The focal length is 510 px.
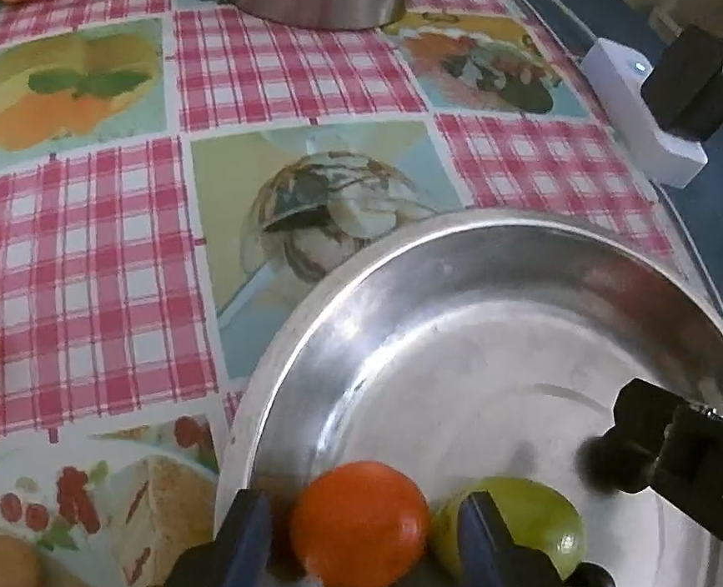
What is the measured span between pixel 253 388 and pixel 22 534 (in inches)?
3.79

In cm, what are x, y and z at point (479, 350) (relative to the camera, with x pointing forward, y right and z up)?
(19.0, 4.5, -2.1)

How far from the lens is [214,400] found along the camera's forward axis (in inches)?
6.44

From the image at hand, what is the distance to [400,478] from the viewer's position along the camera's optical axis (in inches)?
5.29

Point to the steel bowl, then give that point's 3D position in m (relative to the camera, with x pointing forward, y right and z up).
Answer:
(517,282), at (0.197, 0.062, 0.005)

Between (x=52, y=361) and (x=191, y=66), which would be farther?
(x=191, y=66)

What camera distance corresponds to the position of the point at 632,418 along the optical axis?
0.144m

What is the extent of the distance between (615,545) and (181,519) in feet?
0.531

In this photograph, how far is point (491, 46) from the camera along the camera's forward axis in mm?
308

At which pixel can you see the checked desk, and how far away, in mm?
(83, 248), 181 mm

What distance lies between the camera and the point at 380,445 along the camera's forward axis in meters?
0.165

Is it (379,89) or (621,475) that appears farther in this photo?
(379,89)

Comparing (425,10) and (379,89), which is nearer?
(379,89)

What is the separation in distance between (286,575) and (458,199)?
171 millimetres

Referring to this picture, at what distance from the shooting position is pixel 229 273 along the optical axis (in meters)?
0.188

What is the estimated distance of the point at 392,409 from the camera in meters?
0.172

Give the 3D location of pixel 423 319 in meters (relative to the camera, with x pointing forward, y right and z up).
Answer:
(0.185, 0.022, -0.009)

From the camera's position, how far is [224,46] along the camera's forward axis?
0.255 meters

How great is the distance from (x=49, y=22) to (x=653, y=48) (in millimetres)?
502
